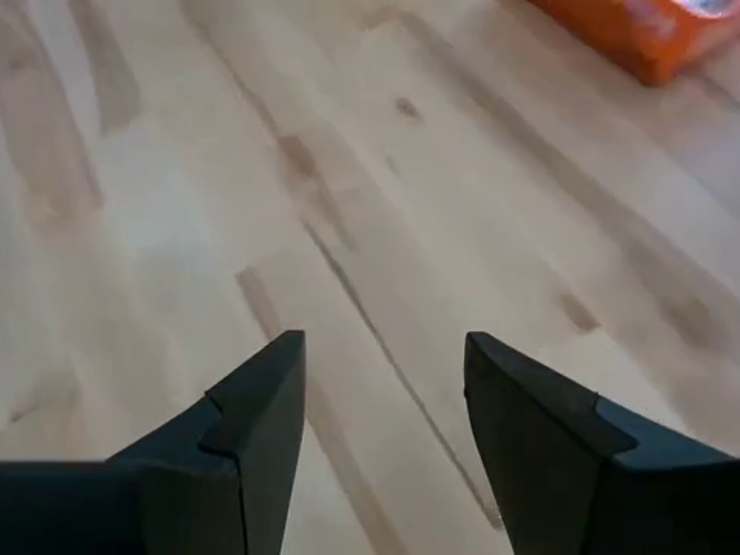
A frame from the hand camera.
Along where the gripper points, the separation between its tips and the orange basket @ [654, 36] is 17.5cm.
To aim the arm at the orange basket @ [654, 36], jog it 13.9cm right and 8.0cm up.
